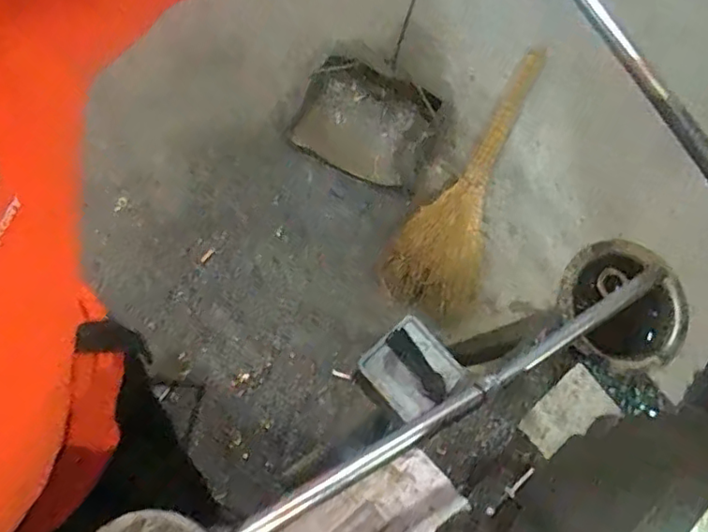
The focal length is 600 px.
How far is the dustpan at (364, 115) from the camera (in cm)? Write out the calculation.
Edges: (305, 92), (433, 148)
Real span ≈ 33.4 cm
Span in the image = √((433 − 305)² + (148 − 92)²) = 140 px
Depth = focal length × real span / span in the image = 600 × 33.4 / 140 = 143.1 cm
